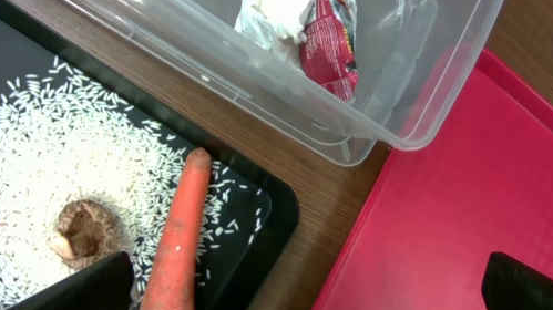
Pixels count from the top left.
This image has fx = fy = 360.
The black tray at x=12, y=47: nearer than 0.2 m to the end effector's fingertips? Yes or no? No
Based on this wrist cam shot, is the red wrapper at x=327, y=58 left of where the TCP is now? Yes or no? No
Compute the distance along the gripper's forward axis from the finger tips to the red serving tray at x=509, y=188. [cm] 24.2 cm.
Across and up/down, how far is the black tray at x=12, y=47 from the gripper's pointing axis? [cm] It's 19.2 cm left and 2.7 cm up.
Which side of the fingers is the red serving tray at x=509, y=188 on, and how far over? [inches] Approximately 8.0 in right.
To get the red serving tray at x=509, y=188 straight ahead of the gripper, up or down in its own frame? Shift down.
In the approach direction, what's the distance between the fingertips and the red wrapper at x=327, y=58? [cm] 17.9 cm along the approach axis.
